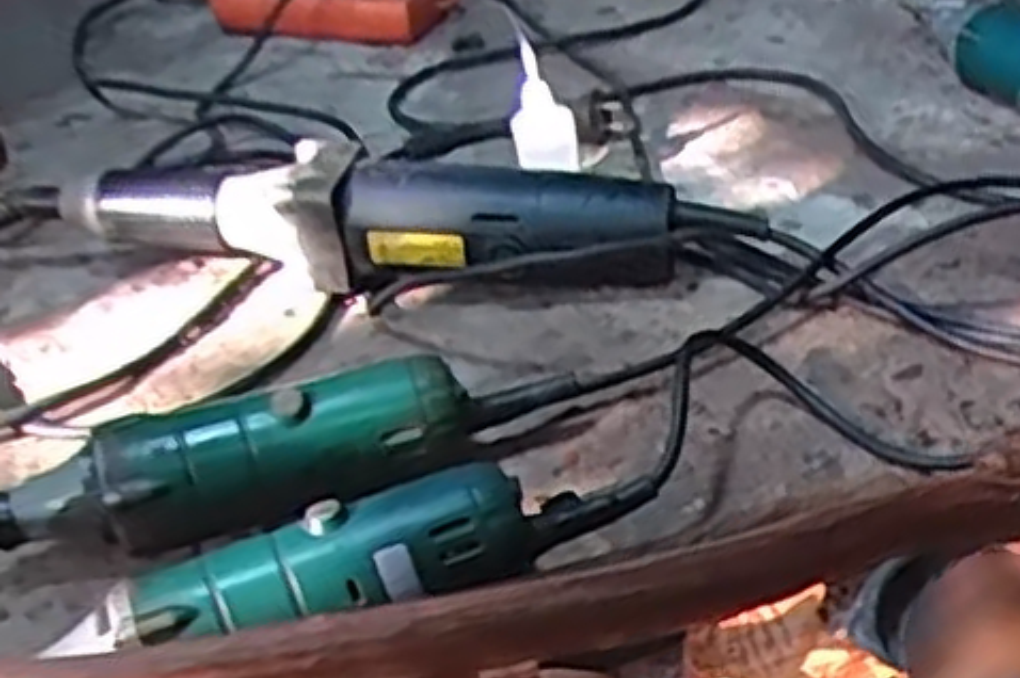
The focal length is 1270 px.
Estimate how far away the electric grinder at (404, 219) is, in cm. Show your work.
Endpoints: (101, 172), (633, 239)
Actual size ≈ 29.2 cm
Size in pixels = √((633 − 101)² + (239 − 172)²) = 536 px
Depth = focal length × actual size ÷ size in pixels = 1270 × 29.2 ÷ 536 = 69.2 cm
